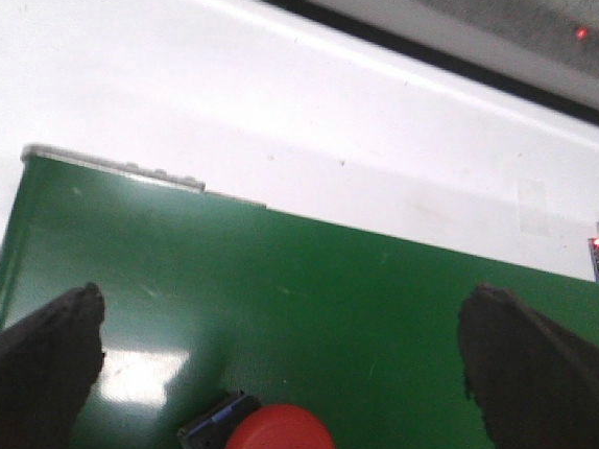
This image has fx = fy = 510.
**How much distance lies between point (111, 421) and point (540, 130), point to point? Answer in cm.**
40.5 cm

**Between point (214, 356) and point (408, 25), how far is it? Answer in cm.**
28.7 cm

**Give the depth of point (214, 356) relative to the camera. Answer in cm.**
22.9 cm

**Does point (540, 130) appear closer to the camera than point (156, 302) in this picture? (Y/N)**
N

**In this picture, how far from the camera is point (111, 421)? Answer in cm.**
20.8 cm

**I'd like to know which is nearer the camera: point (408, 25) or point (202, 218).**
Point (202, 218)

**What depth would a depth sensor at the camera report for point (219, 279)? Answer in cm.**
23.7 cm

**What is the true 3D distance from point (202, 218) to point (156, 302)? Answer in cm.**
4.4 cm

